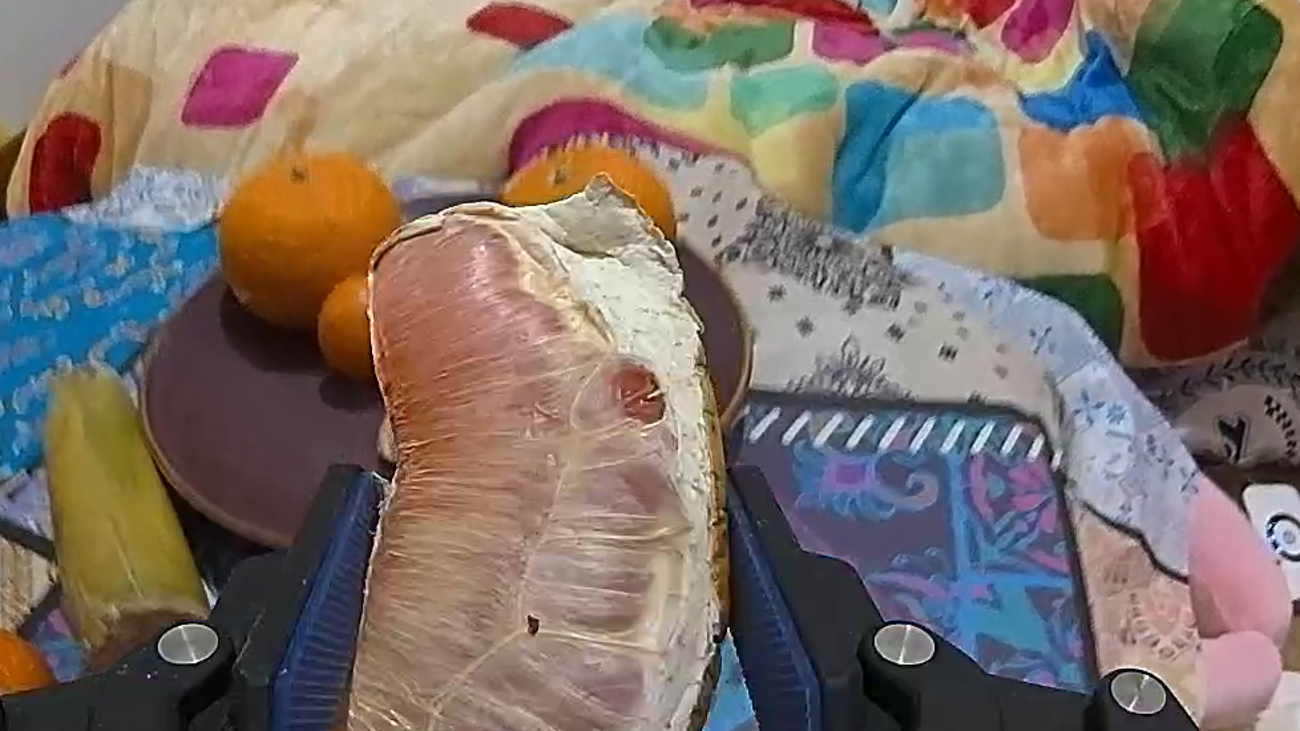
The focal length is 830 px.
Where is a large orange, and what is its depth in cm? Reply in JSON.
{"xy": [306, 219], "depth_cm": 26.1}
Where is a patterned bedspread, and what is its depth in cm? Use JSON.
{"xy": [1118, 124], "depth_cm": 46.5}
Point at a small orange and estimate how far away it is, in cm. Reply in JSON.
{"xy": [11, 663], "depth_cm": 14.7}
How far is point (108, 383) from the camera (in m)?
0.229
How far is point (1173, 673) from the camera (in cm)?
28.0
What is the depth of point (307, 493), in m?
0.219
